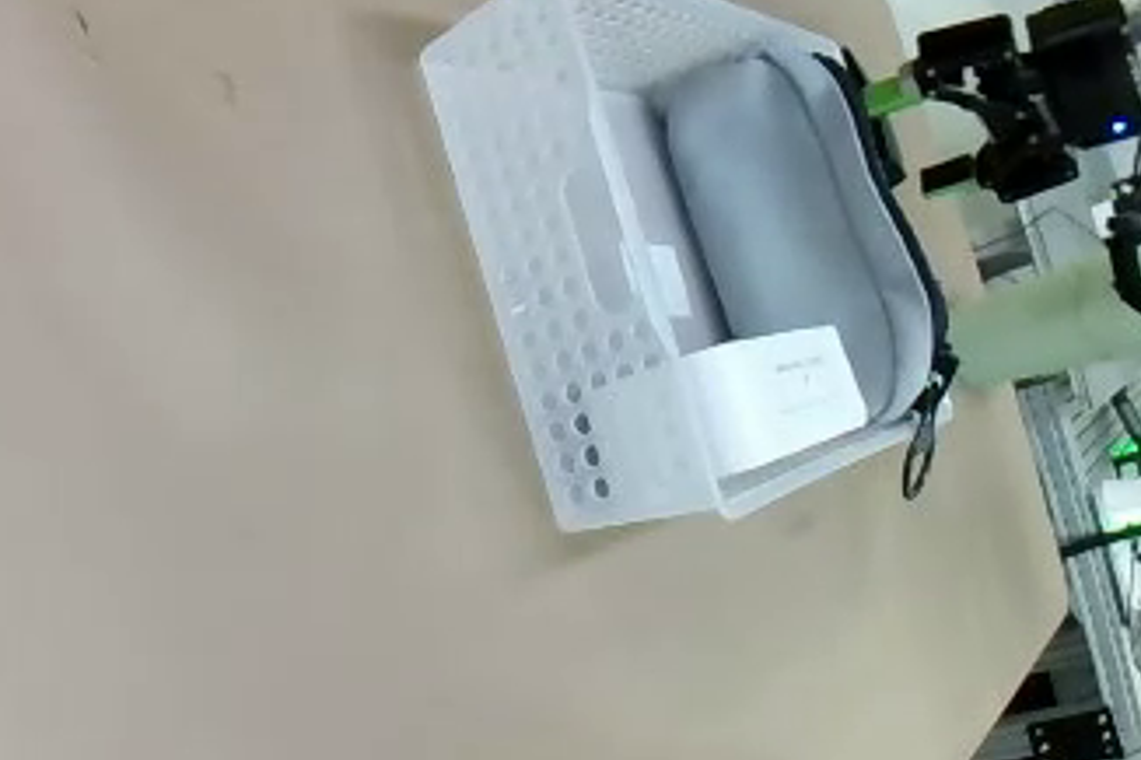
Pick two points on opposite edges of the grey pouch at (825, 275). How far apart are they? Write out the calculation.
Actual size ≈ 9.7 cm
Opposite edges: (727, 313), (916, 240)
Size in pixels = sqrt((916 - 727)^2 + (313 - 240)^2) = 203 px
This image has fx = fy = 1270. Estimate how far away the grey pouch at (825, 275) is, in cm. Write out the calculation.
Distance from the camera = focal length * actual size / size in pixels = 1270 * 9.7 / 203 = 60.7 cm
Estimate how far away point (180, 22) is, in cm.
37.3
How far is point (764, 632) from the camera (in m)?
0.585
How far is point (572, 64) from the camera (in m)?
0.421
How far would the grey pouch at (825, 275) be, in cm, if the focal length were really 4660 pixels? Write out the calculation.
Distance from the camera = focal length * actual size / size in pixels = 4660 * 9.7 / 203 = 222.7 cm
